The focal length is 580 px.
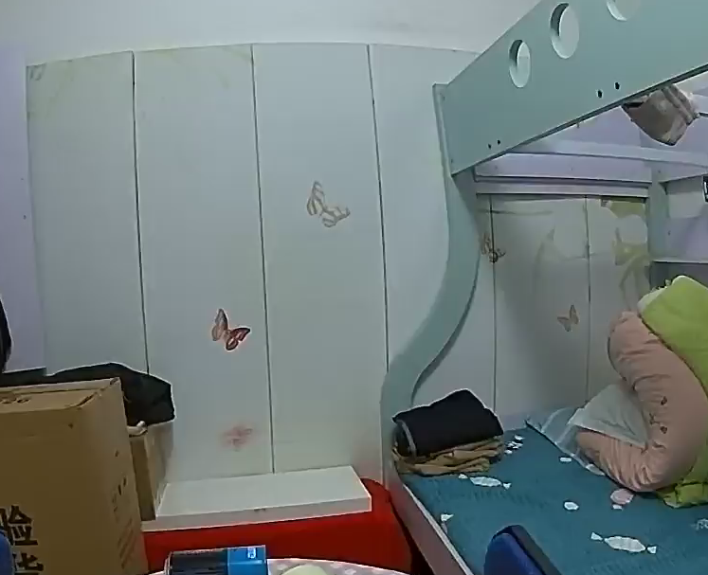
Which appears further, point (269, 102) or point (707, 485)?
point (269, 102)

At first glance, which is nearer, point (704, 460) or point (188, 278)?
point (704, 460)

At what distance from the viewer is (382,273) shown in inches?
75.56

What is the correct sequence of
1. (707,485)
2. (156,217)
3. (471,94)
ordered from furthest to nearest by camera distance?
(156,217)
(471,94)
(707,485)

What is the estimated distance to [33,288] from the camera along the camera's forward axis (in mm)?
1641

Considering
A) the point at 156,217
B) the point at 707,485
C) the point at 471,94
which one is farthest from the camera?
the point at 156,217

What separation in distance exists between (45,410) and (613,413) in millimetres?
1519

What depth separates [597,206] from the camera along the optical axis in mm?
2056

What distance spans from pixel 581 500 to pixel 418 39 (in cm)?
157.1

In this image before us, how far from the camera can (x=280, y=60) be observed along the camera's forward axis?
6.077ft

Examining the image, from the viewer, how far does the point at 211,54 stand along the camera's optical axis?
1808 millimetres

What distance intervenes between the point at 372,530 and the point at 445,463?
0.292 meters

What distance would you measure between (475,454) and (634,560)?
674mm

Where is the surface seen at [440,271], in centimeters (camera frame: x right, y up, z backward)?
(29.0, 5.7, -195.5)

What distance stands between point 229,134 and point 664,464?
1.602 meters

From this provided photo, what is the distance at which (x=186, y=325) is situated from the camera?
5.898 feet

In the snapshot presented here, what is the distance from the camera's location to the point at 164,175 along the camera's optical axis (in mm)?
1778

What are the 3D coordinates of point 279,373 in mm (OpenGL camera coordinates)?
(-239, -276, -1860)

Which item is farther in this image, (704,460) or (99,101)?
(99,101)

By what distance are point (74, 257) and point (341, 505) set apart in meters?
1.133

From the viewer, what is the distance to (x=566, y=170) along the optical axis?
1984 mm

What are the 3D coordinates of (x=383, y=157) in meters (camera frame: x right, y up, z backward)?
(0.105, 0.430, -1.915)

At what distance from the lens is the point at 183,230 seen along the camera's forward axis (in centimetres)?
179.2
